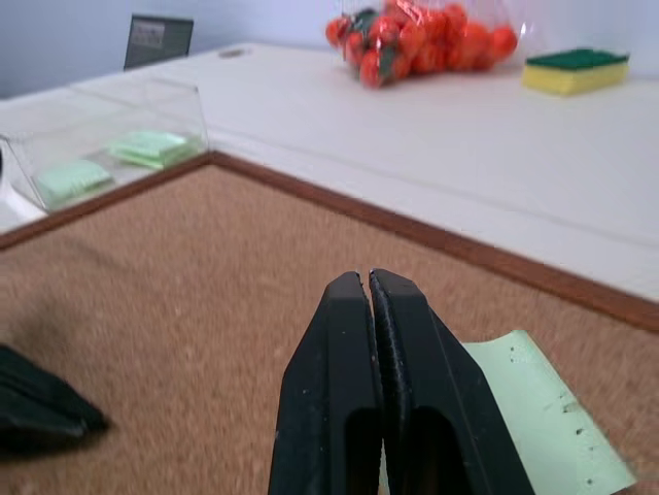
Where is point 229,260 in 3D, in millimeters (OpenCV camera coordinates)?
(-49, 7, 208)

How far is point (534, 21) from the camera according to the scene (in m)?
0.499

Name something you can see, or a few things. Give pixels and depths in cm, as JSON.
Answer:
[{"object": "green note", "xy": [535, 407], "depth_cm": 12.5}]

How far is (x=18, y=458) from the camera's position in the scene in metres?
0.127

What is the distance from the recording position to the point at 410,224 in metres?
0.223

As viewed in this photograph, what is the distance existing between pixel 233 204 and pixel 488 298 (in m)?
0.162

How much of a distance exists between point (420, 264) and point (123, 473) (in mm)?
144

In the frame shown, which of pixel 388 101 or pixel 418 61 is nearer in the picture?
pixel 388 101

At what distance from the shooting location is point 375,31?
1.578 feet

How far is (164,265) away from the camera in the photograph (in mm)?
208

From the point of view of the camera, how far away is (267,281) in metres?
0.192

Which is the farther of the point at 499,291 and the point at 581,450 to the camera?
the point at 499,291

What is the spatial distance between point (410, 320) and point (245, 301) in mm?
120

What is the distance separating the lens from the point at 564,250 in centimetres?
21.9

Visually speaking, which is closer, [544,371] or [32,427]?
[32,427]

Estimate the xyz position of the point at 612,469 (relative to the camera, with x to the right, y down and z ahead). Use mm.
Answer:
(81, 62, 113)

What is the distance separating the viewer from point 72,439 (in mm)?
130

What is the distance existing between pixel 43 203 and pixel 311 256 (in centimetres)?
21.6
